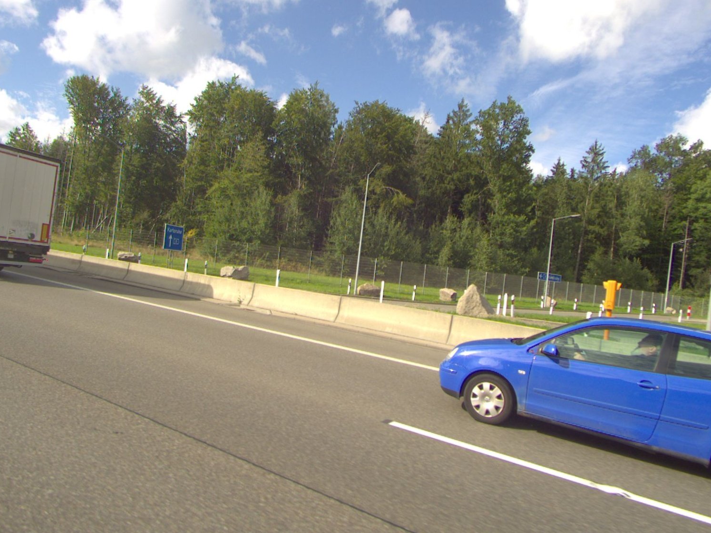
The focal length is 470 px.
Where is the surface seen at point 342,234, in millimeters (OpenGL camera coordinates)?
(-1353, 3183, -48832)

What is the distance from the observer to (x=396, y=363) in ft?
29.1

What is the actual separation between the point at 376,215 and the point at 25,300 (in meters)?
45.3

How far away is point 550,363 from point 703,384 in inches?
54.0

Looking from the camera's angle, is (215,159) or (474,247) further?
(215,159)

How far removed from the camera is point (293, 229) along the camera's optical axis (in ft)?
169

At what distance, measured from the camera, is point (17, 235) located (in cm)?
1352

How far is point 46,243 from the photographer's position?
46.1ft

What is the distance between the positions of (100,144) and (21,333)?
8100 centimetres

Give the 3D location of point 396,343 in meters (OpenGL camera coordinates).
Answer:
(1.03, -1.86, -11.80)

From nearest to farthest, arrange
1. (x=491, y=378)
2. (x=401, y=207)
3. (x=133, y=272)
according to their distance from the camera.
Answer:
1. (x=491, y=378)
2. (x=133, y=272)
3. (x=401, y=207)

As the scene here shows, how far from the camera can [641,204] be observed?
80.2m

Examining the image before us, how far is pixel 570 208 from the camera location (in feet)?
256

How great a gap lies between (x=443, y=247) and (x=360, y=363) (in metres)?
46.2

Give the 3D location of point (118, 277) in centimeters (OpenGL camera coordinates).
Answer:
(-1004, -46, -1958)

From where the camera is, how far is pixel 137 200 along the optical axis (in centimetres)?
6885

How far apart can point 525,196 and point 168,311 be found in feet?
173

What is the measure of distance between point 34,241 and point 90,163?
68.7 meters

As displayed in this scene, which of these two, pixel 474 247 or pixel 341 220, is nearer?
pixel 341 220

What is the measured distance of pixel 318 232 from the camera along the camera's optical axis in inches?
2680

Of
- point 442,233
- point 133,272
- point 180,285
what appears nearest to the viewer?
point 180,285

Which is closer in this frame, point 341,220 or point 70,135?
point 341,220

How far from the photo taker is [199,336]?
28.9 feet
